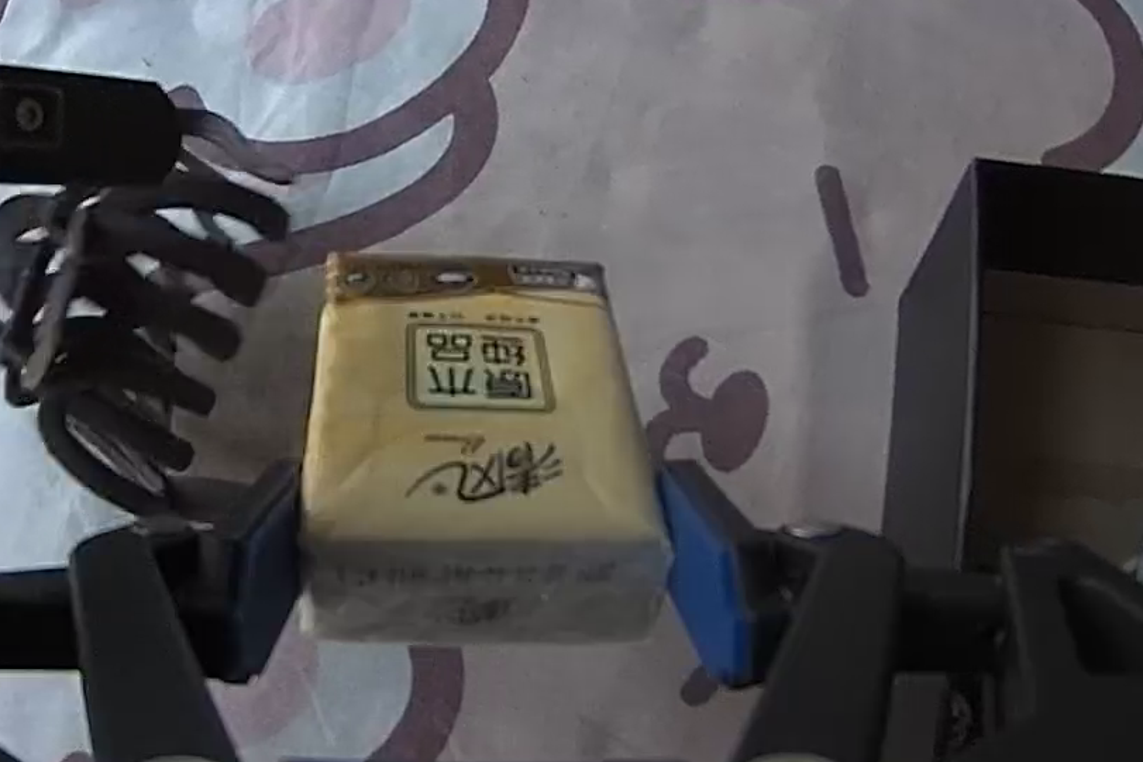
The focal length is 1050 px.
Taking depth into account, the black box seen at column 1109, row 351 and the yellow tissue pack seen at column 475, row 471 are 180 mm apart.
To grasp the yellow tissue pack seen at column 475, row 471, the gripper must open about 44 mm.
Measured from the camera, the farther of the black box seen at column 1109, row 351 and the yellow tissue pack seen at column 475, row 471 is the black box.
